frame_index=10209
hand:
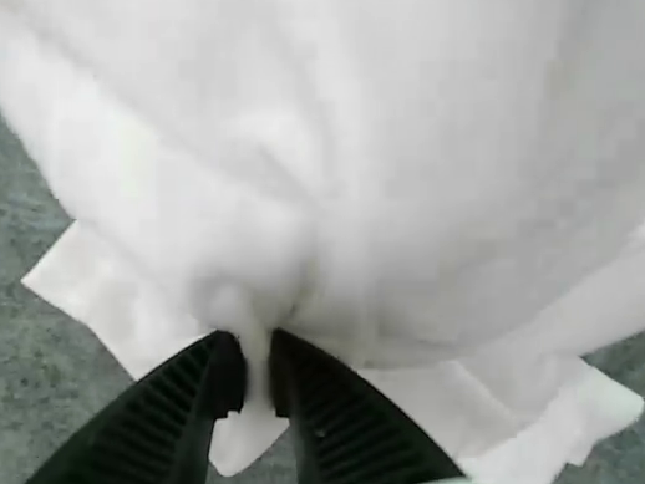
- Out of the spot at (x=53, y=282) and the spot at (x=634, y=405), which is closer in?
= spot at (x=53, y=282)
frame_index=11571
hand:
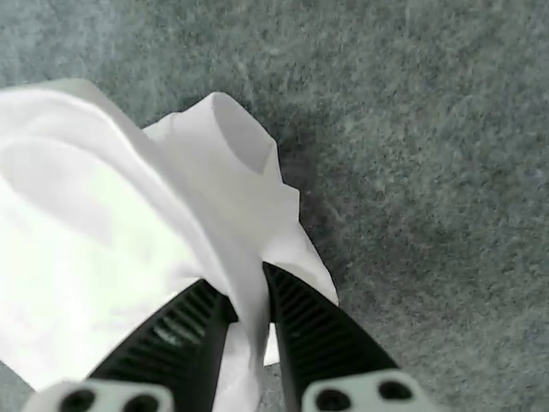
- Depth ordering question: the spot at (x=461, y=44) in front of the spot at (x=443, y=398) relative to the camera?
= Yes.
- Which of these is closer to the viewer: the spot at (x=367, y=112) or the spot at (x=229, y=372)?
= spot at (x=229, y=372)
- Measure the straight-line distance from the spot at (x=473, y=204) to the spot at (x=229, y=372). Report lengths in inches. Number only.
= 5.0
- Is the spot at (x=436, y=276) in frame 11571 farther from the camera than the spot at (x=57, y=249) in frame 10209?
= Yes.
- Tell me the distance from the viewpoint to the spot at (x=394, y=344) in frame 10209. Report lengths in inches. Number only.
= 5.3
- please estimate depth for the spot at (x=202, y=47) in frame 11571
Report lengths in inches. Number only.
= 6.0
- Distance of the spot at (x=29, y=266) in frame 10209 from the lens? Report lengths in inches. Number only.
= 4.8
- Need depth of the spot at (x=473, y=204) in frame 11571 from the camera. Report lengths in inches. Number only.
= 6.9
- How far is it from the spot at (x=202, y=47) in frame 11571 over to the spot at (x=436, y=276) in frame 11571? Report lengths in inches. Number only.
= 5.9
